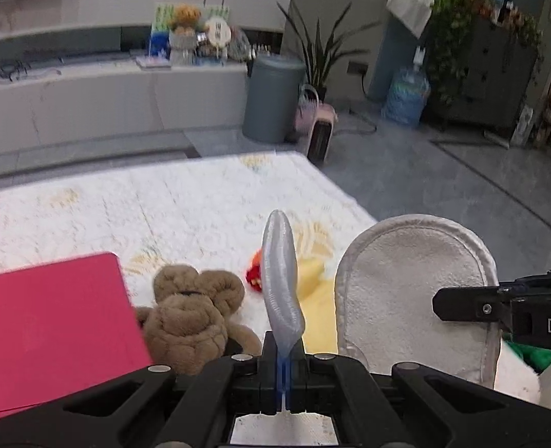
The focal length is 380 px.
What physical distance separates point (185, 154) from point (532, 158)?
9.567 ft

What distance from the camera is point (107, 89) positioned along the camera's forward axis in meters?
1.468

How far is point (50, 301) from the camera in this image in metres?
0.187

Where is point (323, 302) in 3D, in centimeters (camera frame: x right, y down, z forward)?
(4.9, 7.9, 38.8)

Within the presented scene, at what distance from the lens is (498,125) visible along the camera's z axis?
116.60 inches

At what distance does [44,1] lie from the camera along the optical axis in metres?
1.270

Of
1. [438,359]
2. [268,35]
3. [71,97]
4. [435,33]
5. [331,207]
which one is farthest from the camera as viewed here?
[435,33]

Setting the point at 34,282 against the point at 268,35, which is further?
the point at 268,35

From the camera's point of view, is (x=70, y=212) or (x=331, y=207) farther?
(x=331, y=207)

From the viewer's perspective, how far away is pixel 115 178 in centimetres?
53.0

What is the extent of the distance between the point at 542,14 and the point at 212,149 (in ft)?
11.898

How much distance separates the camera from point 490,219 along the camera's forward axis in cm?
162.5

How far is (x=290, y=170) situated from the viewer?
0.638 metres

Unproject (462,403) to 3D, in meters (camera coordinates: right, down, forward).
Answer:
(0.043, 0.041, 0.075)

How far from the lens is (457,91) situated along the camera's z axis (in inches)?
97.56

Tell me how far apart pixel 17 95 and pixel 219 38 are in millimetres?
981

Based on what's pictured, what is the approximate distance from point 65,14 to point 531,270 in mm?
2287

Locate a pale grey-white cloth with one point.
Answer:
(281, 286)

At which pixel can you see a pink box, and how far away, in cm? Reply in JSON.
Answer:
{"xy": [40, 332], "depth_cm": 16.9}
